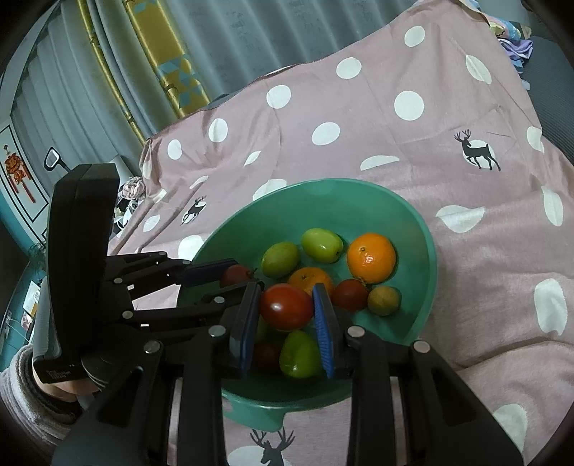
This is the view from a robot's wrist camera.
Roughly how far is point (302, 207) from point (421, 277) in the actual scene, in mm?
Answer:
roughly 147 millimeters
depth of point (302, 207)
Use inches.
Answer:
roughly 9.4 inches
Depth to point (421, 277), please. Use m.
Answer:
roughly 0.125 meters
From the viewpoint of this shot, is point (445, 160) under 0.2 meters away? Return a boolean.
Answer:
false
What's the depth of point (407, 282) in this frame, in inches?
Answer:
roughly 6.4 inches
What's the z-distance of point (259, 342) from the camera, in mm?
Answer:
roughly 176 millimeters
